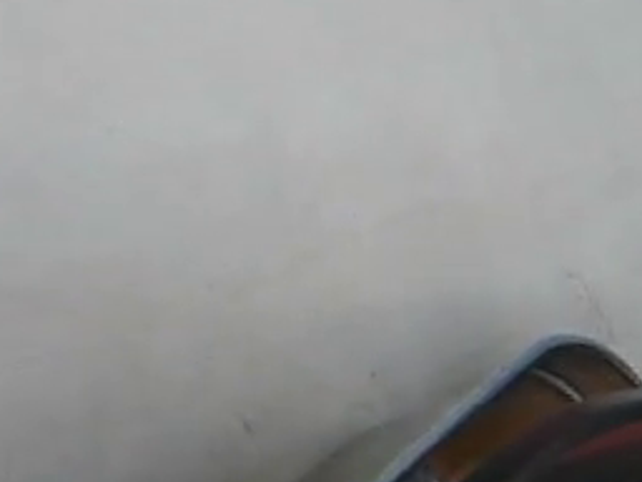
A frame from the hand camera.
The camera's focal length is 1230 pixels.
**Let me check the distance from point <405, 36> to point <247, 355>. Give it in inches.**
5.1 inches

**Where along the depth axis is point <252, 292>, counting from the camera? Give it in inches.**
11.4 inches

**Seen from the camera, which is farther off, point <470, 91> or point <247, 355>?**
Point <470, 91>

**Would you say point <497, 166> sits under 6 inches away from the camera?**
No

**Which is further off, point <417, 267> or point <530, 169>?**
Point <530, 169>

